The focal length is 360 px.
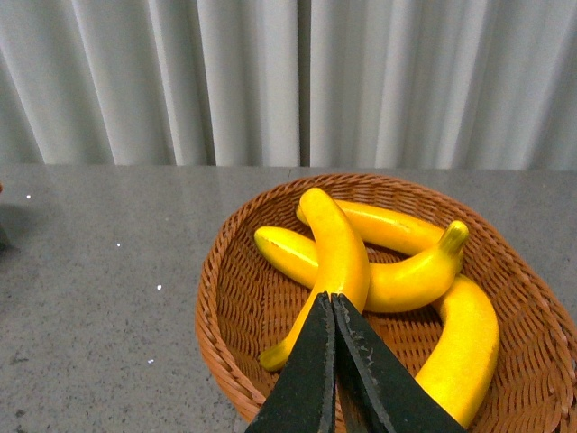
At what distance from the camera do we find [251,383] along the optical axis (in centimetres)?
19.4

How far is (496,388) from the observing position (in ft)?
0.80

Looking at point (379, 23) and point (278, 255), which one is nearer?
point (278, 255)

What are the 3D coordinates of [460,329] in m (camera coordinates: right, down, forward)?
(0.120, 0.076, 0.250)

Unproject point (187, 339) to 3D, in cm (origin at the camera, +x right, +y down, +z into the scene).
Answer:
(-8.7, 10.1, 30.6)

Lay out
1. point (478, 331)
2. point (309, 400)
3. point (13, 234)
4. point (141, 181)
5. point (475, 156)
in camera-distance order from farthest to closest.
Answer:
1. point (475, 156)
2. point (141, 181)
3. point (13, 234)
4. point (478, 331)
5. point (309, 400)

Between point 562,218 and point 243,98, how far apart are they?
51.0 centimetres

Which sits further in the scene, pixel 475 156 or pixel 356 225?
pixel 475 156

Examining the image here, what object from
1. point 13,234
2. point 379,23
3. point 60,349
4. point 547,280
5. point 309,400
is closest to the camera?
point 309,400

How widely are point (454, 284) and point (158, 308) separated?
0.27 m

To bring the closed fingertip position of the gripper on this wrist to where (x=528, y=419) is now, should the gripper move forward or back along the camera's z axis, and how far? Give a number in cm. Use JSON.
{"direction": "forward", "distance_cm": 9.7}

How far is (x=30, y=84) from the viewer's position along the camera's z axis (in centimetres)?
60.6

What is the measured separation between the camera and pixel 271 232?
346 millimetres

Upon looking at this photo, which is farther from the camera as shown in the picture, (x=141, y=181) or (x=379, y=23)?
(x=141, y=181)

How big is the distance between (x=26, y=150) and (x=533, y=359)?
0.84 m

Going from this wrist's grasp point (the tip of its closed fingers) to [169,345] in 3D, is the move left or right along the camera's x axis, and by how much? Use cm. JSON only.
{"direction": "left", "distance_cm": 10.8}

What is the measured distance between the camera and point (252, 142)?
663 millimetres

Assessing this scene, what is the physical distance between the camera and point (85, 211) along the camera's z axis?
1.669ft

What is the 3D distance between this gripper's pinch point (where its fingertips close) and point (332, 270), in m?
0.17

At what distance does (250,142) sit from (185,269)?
34.1cm

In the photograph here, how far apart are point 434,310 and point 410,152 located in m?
0.40

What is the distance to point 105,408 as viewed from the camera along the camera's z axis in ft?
0.83

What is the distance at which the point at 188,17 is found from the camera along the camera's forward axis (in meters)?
0.57

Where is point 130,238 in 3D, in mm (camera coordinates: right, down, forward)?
(-196, 22, 441)

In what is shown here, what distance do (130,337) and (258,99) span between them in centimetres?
44.6

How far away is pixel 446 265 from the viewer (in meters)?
0.27

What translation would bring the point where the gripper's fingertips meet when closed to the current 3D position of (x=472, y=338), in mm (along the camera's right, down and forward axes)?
(116, 57, 140)
